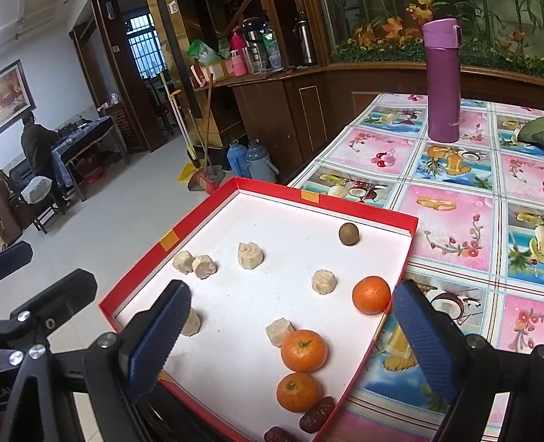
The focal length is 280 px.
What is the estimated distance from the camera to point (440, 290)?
0.732 ft

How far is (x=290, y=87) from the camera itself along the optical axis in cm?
141.0

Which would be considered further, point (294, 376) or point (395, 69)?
point (395, 69)

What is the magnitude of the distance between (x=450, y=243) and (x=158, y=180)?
8.955 feet

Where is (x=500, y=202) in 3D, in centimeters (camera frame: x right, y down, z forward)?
(29.6, -2.1, 27.3)

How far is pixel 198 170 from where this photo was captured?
221.5cm

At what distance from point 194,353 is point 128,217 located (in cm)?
227.9

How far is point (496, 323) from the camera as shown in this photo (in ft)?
0.57

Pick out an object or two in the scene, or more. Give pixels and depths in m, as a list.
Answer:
- purple flask [442,83]: 0.354 m

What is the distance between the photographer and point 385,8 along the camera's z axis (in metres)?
0.98

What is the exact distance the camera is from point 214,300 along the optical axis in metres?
0.28

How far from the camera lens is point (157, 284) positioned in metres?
0.31

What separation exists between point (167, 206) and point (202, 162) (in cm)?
51.0

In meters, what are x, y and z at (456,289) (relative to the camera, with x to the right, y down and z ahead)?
(0.173, 0.067, 0.216)

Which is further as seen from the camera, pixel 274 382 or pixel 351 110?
pixel 351 110

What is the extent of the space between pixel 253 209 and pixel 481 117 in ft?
1.65

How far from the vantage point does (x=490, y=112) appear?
0.42 metres

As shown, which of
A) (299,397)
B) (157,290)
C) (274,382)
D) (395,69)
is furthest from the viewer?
(395,69)
